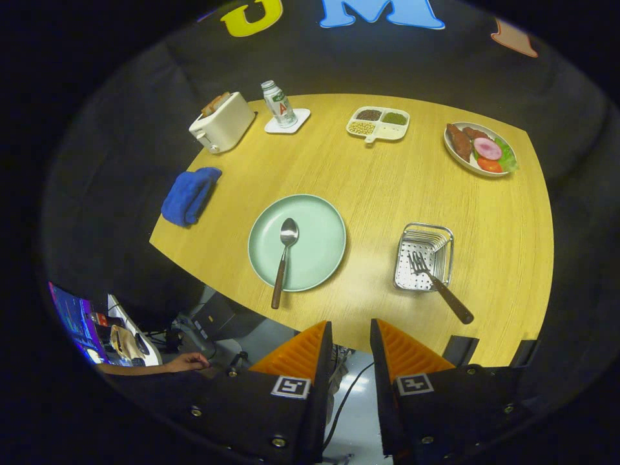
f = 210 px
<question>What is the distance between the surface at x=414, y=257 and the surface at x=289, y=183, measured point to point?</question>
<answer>Best guess: 34.2 centimetres.</answer>
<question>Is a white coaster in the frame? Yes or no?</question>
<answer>yes</answer>
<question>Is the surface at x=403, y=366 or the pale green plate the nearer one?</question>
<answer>The surface at x=403, y=366, I think.</answer>
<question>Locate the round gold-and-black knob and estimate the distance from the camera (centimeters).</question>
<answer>I can't tell, because I don't see any round gold-and-black knob.</answer>
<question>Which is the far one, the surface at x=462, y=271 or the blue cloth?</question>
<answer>Looks like the blue cloth.</answer>
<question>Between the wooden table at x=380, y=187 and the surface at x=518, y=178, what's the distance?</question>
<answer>Approximately 36.4 centimetres.</answer>
